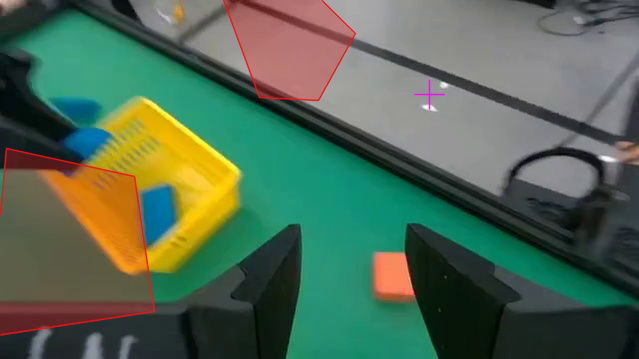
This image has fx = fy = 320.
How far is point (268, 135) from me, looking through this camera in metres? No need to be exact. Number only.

0.4

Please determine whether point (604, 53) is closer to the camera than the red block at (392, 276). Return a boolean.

False

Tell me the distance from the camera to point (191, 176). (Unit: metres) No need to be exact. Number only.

0.3

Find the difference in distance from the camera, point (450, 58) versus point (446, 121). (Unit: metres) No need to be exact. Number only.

0.2

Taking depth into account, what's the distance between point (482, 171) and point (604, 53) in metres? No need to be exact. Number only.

1.0

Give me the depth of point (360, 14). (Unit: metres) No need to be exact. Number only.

1.9

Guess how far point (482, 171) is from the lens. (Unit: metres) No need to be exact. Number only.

1.3

